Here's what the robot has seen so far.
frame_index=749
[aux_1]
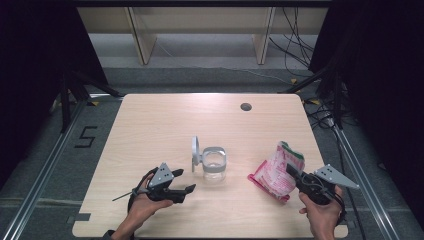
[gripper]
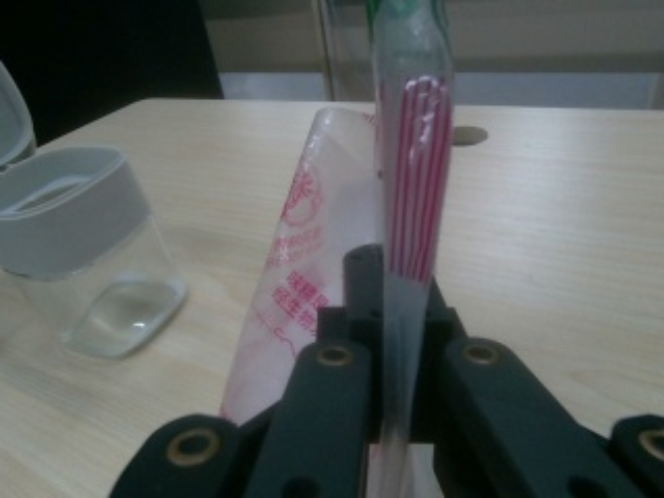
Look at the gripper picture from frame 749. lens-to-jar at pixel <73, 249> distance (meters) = 0.226
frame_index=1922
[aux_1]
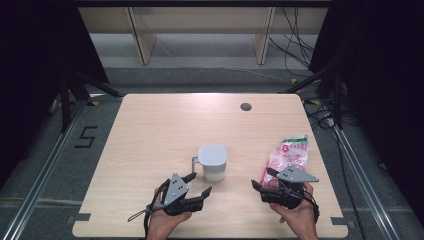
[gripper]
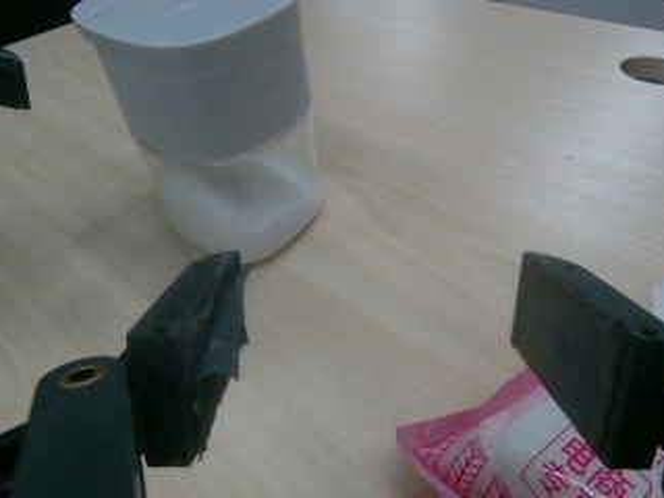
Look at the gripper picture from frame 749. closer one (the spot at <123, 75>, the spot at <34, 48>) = spot at <34, 48>
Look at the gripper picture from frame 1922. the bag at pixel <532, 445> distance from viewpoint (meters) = 0.132
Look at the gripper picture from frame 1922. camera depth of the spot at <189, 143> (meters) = 0.182
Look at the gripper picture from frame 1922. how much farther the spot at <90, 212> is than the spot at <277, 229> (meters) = 0.050
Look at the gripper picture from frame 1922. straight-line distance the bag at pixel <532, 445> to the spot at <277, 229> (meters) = 0.148
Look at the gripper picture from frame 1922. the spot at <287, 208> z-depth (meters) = 0.230
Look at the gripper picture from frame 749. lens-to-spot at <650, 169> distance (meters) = 0.349
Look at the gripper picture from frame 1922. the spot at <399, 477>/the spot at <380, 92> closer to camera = spot at <399, 477>
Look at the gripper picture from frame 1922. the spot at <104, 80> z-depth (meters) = 0.413
